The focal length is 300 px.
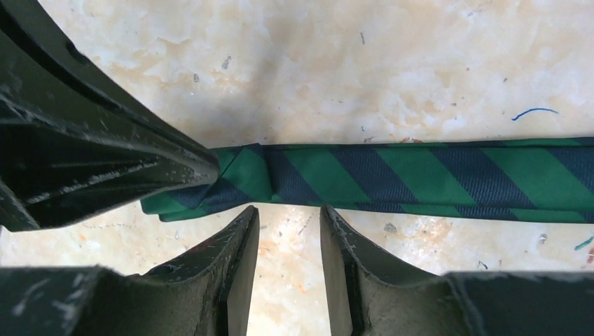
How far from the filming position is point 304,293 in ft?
0.694

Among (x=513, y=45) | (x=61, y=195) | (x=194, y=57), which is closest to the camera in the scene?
(x=61, y=195)

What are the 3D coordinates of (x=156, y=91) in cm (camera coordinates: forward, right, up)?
(22.2, -10.4, 5.8)

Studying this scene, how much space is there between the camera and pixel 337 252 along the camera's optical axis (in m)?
0.092

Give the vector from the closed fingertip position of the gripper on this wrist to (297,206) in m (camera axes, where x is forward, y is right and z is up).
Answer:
(0.057, 0.004, -0.005)

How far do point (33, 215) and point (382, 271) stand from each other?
5.29 inches

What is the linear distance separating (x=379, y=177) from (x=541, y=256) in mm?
104

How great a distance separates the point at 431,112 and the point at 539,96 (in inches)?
2.22

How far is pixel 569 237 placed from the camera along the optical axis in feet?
0.555

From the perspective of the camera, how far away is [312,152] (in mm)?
190

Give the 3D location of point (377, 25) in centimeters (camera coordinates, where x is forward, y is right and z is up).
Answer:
(18.1, 4.8, 8.7)

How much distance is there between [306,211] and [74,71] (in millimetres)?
145

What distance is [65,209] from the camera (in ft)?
0.428

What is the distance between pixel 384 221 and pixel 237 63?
0.470ft

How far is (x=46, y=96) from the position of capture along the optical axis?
89mm

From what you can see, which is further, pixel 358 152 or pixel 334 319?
pixel 358 152

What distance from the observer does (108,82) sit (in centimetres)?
11.7

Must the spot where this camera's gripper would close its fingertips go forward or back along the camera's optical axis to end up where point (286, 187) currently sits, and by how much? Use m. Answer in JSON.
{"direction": "forward", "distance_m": 0.045}

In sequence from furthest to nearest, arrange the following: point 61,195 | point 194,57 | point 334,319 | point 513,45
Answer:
point 194,57
point 513,45
point 61,195
point 334,319

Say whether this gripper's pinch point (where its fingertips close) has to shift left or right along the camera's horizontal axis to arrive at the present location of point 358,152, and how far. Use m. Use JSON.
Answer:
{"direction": "right", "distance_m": 0.040}

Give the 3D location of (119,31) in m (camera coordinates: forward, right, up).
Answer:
(0.224, -0.133, 0.103)

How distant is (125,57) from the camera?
0.225 m

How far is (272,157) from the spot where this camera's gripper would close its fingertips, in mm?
55

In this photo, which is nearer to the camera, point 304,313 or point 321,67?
point 321,67

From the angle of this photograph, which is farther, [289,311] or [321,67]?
[289,311]

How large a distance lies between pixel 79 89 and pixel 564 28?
23.0cm

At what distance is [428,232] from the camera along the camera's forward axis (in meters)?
0.187
